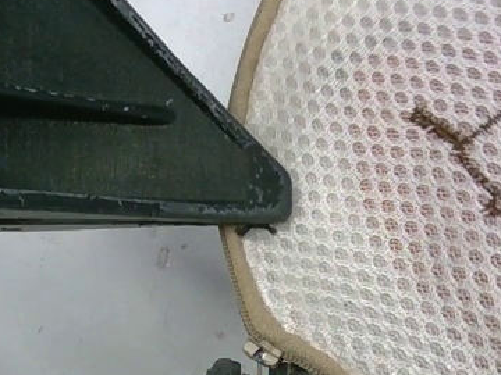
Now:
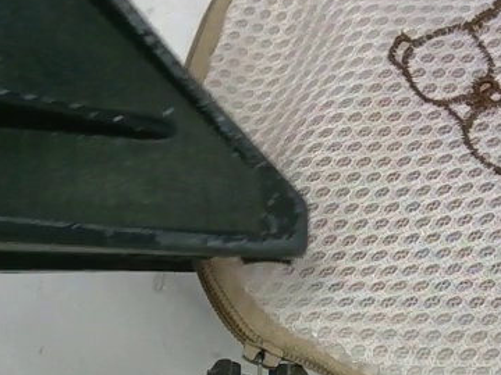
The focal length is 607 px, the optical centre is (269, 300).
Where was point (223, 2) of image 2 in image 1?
out of view
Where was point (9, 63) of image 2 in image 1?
moved
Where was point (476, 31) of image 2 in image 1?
out of view
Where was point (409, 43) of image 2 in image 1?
out of view
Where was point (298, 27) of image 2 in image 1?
out of view
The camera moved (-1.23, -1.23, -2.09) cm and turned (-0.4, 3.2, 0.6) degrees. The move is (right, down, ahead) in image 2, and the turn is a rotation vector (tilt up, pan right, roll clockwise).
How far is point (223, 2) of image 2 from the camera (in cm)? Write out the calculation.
Match in image 1: out of view, so can't triangulate
Depth: about 15.9 cm
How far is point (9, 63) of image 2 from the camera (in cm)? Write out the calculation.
Match in image 1: it moved, so can't triangulate
Depth: about 10.8 cm
